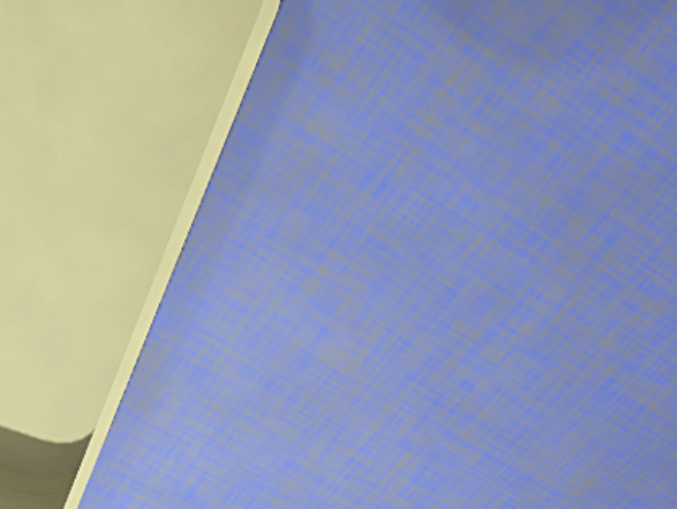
Which would the camera see as farther away: the tray near x=23, y=153 or the point at x=323, y=446? Tell me briefly.

That would be the point at x=323, y=446.

Which would the camera see as farther away: the point at x=650, y=488 or the point at x=454, y=8? Tell me briefly.

That would be the point at x=650, y=488.

please estimate depth for the point at x=332, y=153
In cm, please. No need to be exact. Tell me briefly.

That's 38 cm.

